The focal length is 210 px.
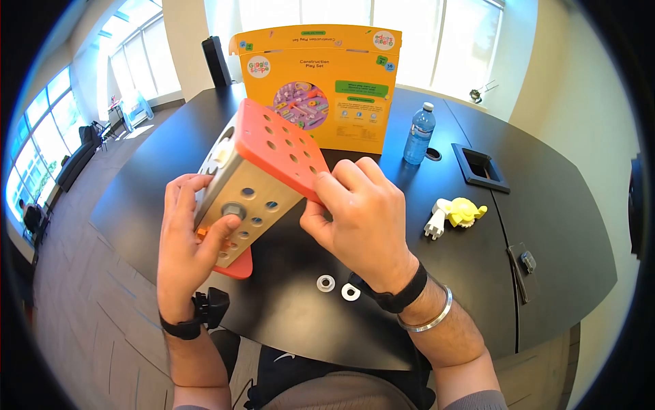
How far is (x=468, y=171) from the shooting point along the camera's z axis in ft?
1.816

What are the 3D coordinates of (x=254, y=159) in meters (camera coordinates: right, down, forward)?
(-0.070, -0.047, 0.196)

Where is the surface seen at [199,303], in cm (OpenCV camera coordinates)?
(-16.9, 12.9, 22.2)

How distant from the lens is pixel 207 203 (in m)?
0.228

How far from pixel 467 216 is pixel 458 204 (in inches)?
1.53

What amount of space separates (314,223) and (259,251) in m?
0.252

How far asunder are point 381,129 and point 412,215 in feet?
0.795

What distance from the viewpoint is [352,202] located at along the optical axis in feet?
0.588

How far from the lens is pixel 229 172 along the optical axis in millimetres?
205

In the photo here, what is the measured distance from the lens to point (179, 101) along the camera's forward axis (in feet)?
6.381

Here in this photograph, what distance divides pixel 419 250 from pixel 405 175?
243mm

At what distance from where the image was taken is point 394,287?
0.200m

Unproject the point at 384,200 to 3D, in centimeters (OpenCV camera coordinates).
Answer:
(5.4, -0.6, 18.8)

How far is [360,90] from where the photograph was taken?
0.450m

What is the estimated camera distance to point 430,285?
209 millimetres

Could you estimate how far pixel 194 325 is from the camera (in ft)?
0.658
